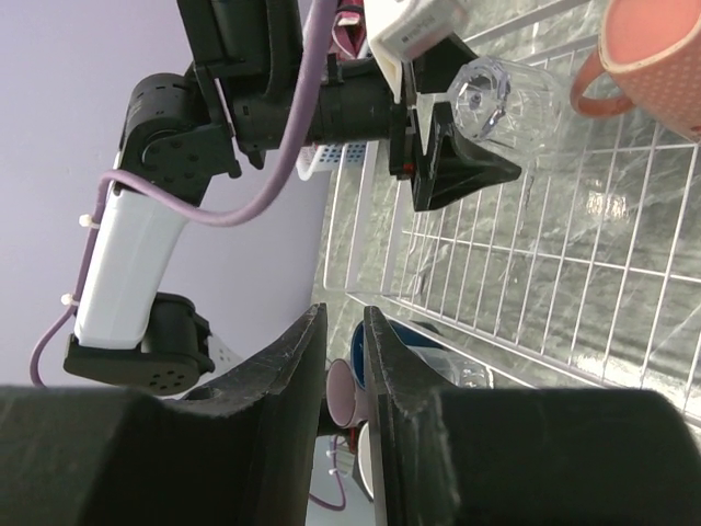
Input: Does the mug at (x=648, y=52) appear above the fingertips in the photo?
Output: Yes.
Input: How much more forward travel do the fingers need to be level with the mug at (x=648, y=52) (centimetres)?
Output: That'd be 12.1 centimeters.
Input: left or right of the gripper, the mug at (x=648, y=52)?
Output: Pretty sure it's right.
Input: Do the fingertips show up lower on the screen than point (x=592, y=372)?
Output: No.
